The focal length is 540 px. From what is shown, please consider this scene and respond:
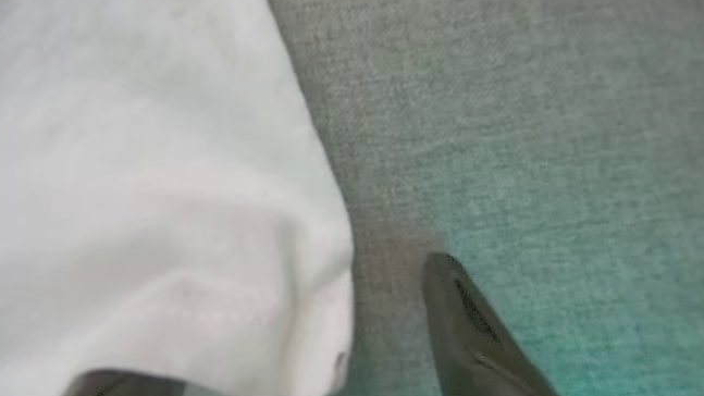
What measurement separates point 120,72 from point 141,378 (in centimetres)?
6.2

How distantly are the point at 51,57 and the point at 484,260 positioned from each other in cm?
9.4

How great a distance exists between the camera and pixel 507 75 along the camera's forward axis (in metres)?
0.107

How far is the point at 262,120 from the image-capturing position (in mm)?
103

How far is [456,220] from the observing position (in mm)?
99

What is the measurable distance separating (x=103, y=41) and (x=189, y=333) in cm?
6.2

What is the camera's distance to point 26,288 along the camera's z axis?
9.4 cm

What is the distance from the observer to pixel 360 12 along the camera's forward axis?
0.373 ft

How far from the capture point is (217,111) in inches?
4.09

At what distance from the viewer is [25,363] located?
0.306ft

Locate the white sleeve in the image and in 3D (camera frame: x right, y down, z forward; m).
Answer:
(22, 208), at (-0.064, 0.002, 0.099)

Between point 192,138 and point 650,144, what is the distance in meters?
0.084

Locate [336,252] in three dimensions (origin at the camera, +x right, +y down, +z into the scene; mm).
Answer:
(-3, 10, 95)

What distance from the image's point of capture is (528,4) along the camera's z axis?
0.111m

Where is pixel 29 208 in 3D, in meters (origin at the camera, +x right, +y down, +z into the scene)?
(-0.063, 0.002, 0.099)
